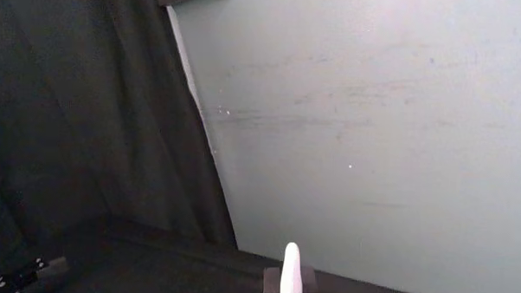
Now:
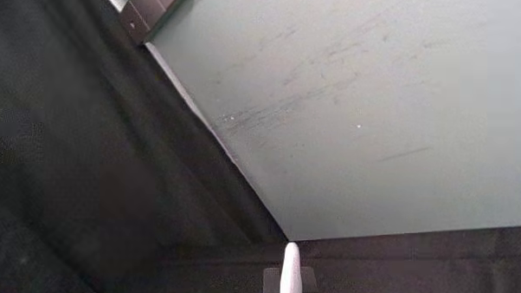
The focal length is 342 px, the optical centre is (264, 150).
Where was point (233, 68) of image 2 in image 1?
[250, 67]
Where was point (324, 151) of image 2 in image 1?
[306, 176]
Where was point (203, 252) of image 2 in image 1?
[166, 237]
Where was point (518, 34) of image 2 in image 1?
[517, 144]
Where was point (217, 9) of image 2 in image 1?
[258, 8]
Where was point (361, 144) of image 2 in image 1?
[344, 182]
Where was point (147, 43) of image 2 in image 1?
[169, 7]
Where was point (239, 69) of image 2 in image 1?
[255, 71]
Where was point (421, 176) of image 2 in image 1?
[386, 229]
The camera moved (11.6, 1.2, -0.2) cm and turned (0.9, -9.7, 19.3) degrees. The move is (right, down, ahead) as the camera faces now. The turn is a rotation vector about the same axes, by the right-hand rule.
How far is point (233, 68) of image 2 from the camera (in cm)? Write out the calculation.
In image 1: (250, 67)
Lens distortion: small
With the camera's turn undone = (250, 67) rotated by (-0.9, 9.7, -19.3) degrees = (281, 72)
Parallax in x = 281 − 233 = 48 px
Pixels from centre = 281 − 264 = 17 px
Depth = (focal length × move right − pixels from centre × move ahead) ÷ parallax = (342 × 11.6 − 17 × (-0.2)) ÷ 48 = (3967.2 − (-3.4)) ÷ 48 = 3970.6 ÷ 48 = 82.7 cm
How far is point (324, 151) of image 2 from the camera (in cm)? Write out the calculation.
In image 1: (306, 176)
Lens distortion: small
With the camera's turn undone = (306, 176) rotated by (-0.9, 9.7, -19.3) degrees = (373, 157)
Parallax in x = 373 − 324 = 49 px
Pixels from centre = 373 − 264 = 109 px
Depth = (focal length × move right − pixels from centre × move ahead) ÷ parallax = (342 × 11.6 − 109 × (-0.2)) ÷ 49 = (3967.2 − (-21.8)) ÷ 49 = 3989 ÷ 49 = 81.4 cm
